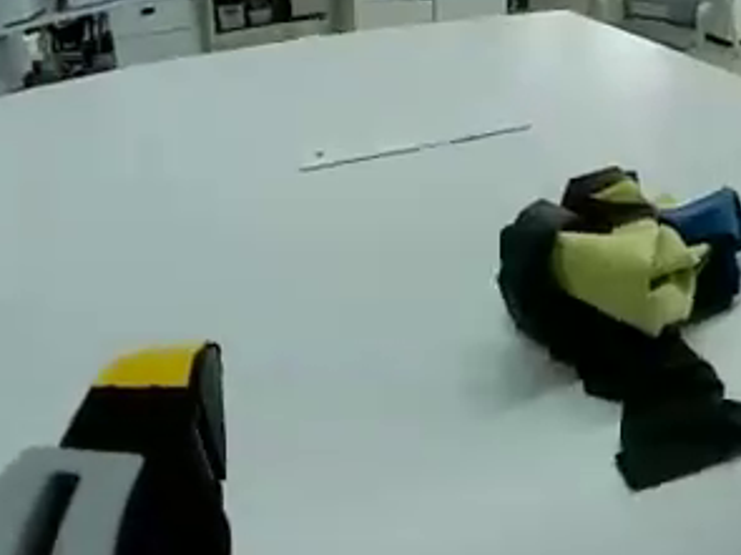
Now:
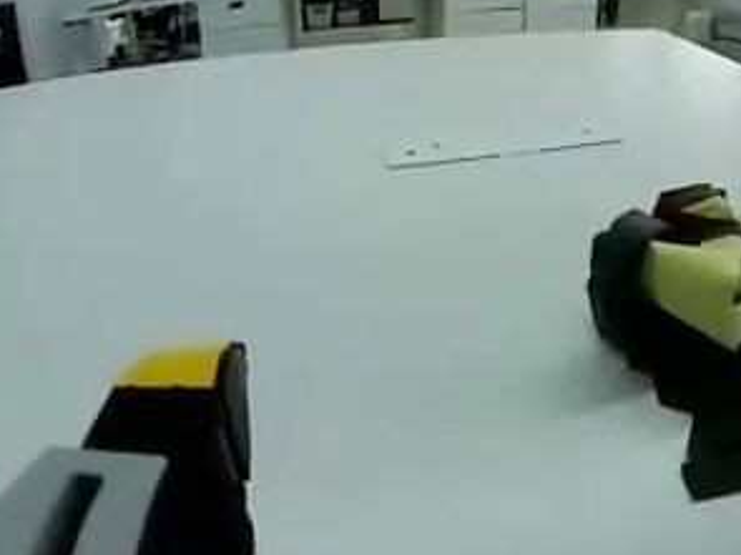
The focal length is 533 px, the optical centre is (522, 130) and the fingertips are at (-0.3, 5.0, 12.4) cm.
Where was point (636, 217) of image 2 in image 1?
[543, 207]
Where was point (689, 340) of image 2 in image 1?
[608, 328]
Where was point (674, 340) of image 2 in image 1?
[593, 329]
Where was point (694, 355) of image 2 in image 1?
[616, 342]
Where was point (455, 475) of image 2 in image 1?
[394, 476]
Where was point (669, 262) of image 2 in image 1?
[579, 251]
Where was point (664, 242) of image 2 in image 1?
[572, 232]
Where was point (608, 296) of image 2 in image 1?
[521, 288]
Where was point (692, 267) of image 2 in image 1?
[603, 254]
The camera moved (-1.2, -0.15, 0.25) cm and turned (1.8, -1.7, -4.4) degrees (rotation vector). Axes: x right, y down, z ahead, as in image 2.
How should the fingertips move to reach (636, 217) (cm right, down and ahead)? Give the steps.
Match in image 1: (543, 207)
Lens distortion: too large to triangulate
Estimated depth ≈ 32.7 cm
Right of the camera ≈ 7.2 cm
Down from the camera ≈ 5.5 cm
Offset = (right, down, depth) - fingertips = (7.2, 5.5, 32.7) - (-0.3, 5.0, 12.4) = (7.5, 0.5, 20.3) cm
If I closed now, would that point be between the fingertips? no
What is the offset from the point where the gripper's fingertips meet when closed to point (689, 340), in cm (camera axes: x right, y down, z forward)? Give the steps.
Match in image 1: (608, 328)
Lens distortion: too large to triangulate
Estimated depth ≈ 31.8 cm
Right of the camera ≈ 10.9 cm
Down from the camera ≈ 13.8 cm
Offset = (right, down, depth) - fingertips = (10.9, 13.8, 31.8) - (-0.3, 5.0, 12.4) = (11.2, 8.8, 19.4) cm
If I closed now, would that point be between the fingertips? no
